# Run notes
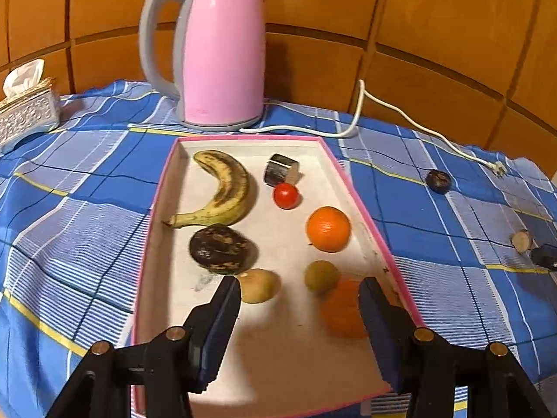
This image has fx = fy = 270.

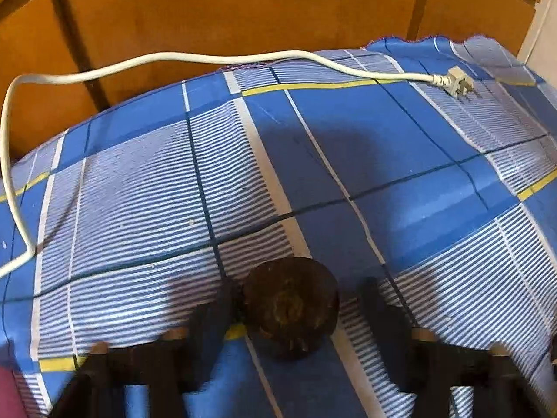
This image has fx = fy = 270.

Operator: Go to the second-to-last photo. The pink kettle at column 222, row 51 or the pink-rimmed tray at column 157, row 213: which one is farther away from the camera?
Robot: pink kettle
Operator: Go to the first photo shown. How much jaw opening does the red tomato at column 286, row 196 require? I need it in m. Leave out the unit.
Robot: 0.028
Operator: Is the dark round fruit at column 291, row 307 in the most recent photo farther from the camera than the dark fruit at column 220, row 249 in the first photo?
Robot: no
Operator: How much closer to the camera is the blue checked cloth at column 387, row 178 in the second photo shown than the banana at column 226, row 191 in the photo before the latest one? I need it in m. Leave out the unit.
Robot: 0.082
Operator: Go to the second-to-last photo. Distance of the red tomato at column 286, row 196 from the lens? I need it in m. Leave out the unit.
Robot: 0.259
